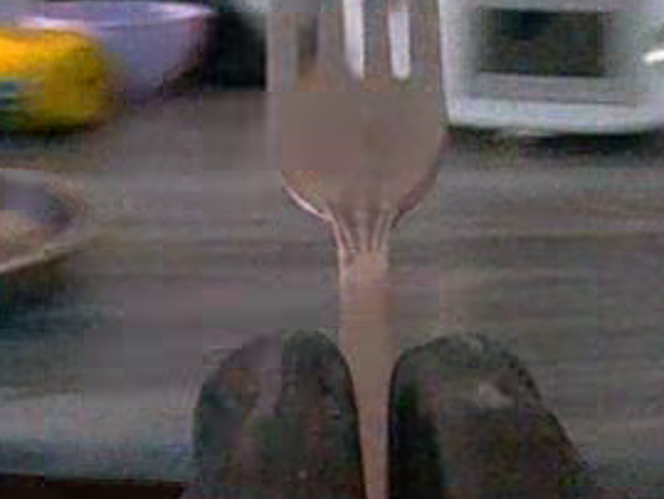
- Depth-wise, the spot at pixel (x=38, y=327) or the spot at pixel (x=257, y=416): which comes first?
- The spot at pixel (x=257, y=416) is the nearer one.
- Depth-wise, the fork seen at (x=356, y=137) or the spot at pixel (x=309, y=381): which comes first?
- The spot at pixel (x=309, y=381) is the nearer one.
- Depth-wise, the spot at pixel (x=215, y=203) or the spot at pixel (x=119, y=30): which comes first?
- The spot at pixel (x=215, y=203) is the nearer one.
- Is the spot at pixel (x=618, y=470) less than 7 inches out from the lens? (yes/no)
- no
